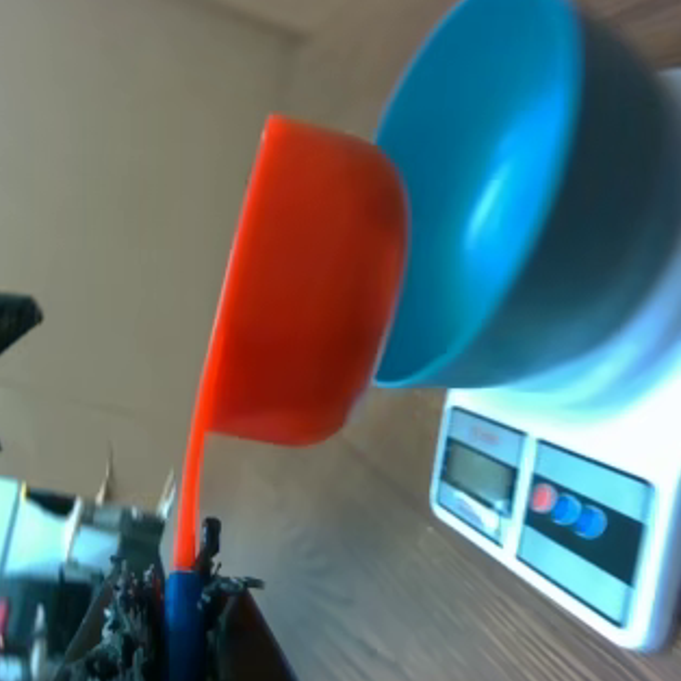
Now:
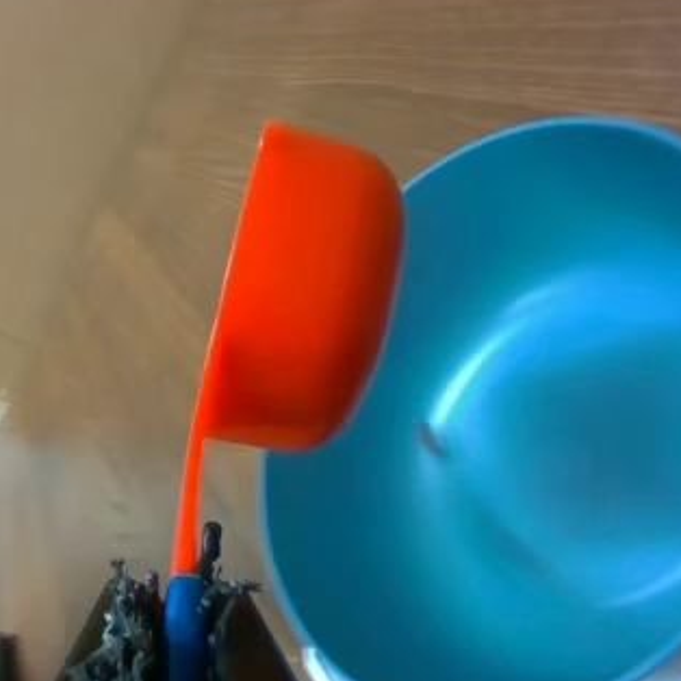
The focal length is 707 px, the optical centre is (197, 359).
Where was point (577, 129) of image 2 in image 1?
[473, 8]
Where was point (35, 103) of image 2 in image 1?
[160, 222]
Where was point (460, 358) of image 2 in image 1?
[479, 218]
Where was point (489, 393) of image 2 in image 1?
[505, 234]
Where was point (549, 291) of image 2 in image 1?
[521, 141]
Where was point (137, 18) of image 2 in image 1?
[229, 137]
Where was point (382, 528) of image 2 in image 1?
[444, 347]
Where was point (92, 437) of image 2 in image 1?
[249, 467]
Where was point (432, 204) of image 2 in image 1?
[415, 106]
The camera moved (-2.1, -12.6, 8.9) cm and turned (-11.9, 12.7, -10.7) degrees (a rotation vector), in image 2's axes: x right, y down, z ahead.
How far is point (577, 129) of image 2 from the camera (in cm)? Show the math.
In image 1: (473, 8)
Lens distortion: small
Without the rotation = (473, 8) rotated by (11.9, -12.7, 10.7) degrees = (403, -113)
Disparity in y = -113 - 129 = -242 px
Pixels from centre = -113 - 359 = -472 px
Depth = (focal length * move down - pixels from centre * move ahead) / disparity = (707 * (-12.6) - (-472) * 8.9) / (-242) = (-8908.2 - (-4200.8)) / (-242) = -4707.4 / (-242) = 19.5 cm
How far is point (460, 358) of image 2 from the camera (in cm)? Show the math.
In image 1: (479, 218)
Lens distortion: small
Without the rotation = (479, 218) rotated by (11.9, -12.7, 10.7) degrees = (355, 113)
Disparity in y = 113 - 358 = -245 px
Pixels from centre = 113 - 359 = -246 px
Depth = (focal length * move down - pixels from centre * move ahead) / disparity = (707 * (-12.6) - (-246) * 8.9) / (-245) = (-8908.2 - (-2189.4)) / (-245) = -6718.8 / (-245) = 27.4 cm
